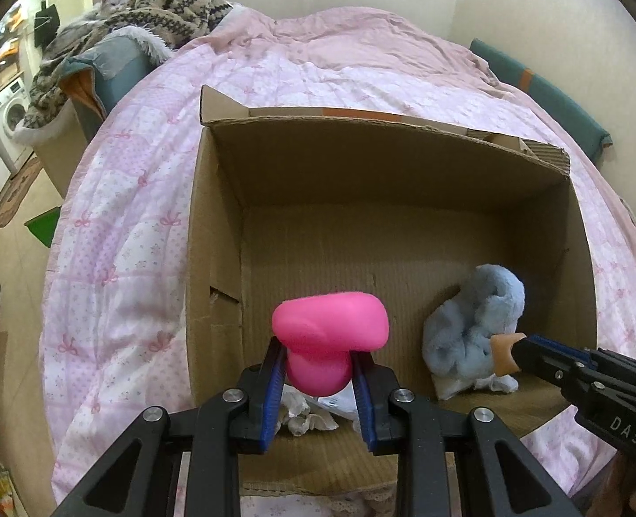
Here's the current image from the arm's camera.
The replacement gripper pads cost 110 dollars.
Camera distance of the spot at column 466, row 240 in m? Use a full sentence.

The estimated depth of the spot at column 466, row 240 from the camera is 0.235 m.

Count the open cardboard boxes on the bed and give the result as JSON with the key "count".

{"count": 1}

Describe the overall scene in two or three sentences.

An open cardboard box sits on a bed with a pink patterned cover, and a bluish-grey plush toy rests inside it. A black gripper holds a smooth bright pink object over the box, while part of a second black gripper reaches in from the right. A washing machine is partly visible in the background on the left.

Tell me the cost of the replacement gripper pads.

110 dollars

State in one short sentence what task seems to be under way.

A robot gripper seems to be moving a pink object into or out of a cardboard box.

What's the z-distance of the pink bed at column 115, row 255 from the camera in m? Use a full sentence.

The z-distance from the camera to the pink bed at column 115, row 255 is 0.221 m.

